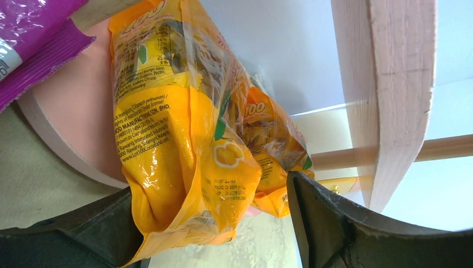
Query: Is the tool tip closer to the magenta bag at (x=43, y=41) or the packet at (x=273, y=138)?
Result: Pretty sure it's the magenta bag.
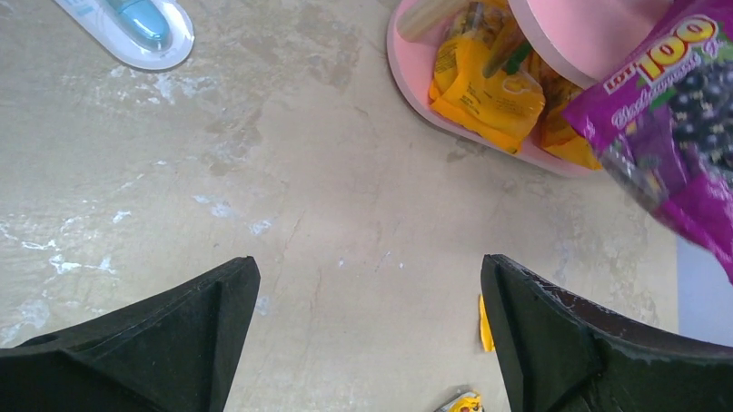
Query: Is the tool tip closer to the magenta bag at (x=672, y=119) or the packet at (x=485, y=93)?
Result: Pretty sure it's the magenta bag.
